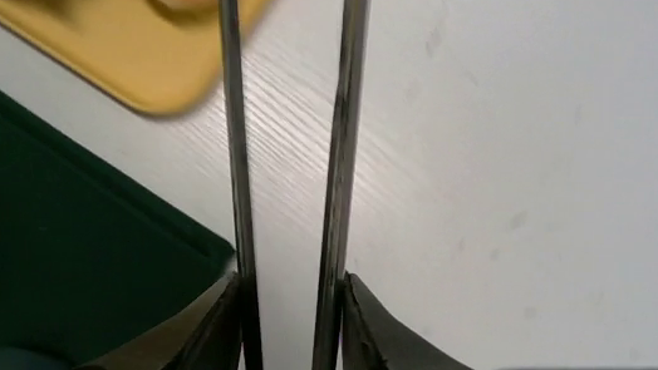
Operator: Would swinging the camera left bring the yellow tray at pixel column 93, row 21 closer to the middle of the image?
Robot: Yes
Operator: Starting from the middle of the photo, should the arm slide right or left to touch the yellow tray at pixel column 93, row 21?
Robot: Left
